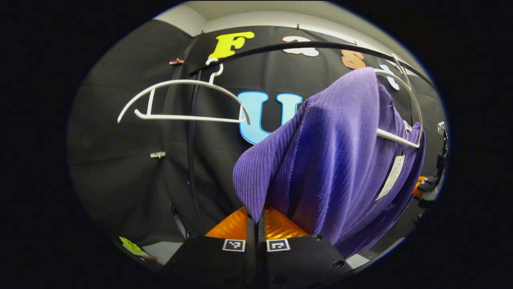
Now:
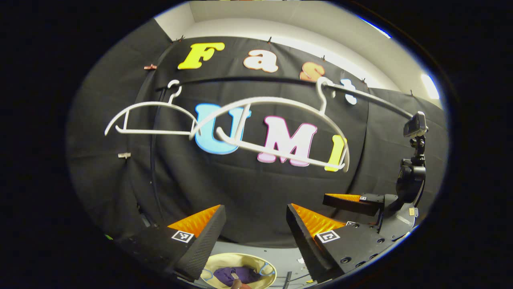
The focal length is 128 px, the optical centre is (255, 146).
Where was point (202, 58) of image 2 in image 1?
[233, 46]
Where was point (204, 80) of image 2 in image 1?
[257, 48]
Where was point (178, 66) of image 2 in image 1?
[209, 57]
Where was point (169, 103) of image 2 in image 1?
[209, 83]
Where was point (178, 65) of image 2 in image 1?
[208, 56]
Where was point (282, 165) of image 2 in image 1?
hidden
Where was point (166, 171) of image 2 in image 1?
[205, 168]
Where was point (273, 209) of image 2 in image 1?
hidden
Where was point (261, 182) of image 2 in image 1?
hidden
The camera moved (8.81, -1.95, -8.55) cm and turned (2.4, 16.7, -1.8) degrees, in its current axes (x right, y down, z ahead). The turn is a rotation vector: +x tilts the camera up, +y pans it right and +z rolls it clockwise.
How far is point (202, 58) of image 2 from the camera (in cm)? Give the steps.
In image 1: (233, 46)
Lens distortion: too large to triangulate
Depth by eye ≈ 65.1 cm
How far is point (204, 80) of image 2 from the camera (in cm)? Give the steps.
In image 1: (257, 48)
Lens distortion: too large to triangulate
Depth by eye ≈ 27.1 cm
